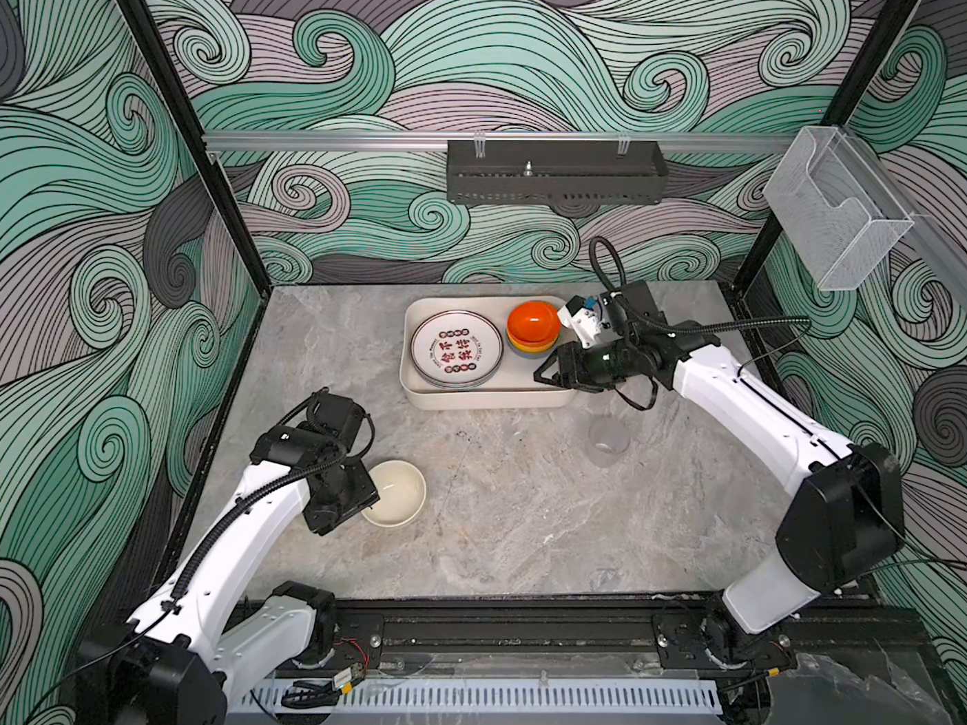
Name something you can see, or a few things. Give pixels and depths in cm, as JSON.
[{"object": "black base rail", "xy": [576, 637], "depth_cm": 75.5}, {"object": "clear plastic cup", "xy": [607, 443], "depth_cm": 96.5}, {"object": "white slotted cable duct", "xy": [530, 695], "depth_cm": 71.0}]
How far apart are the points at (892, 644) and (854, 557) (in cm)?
50.1
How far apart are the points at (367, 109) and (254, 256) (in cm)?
47.9
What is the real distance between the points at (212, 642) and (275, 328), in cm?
82.9
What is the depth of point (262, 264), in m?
1.235
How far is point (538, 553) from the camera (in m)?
0.840
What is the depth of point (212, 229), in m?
1.067
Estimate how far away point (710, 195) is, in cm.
110.9
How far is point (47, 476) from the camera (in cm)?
65.8
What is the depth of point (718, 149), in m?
1.016
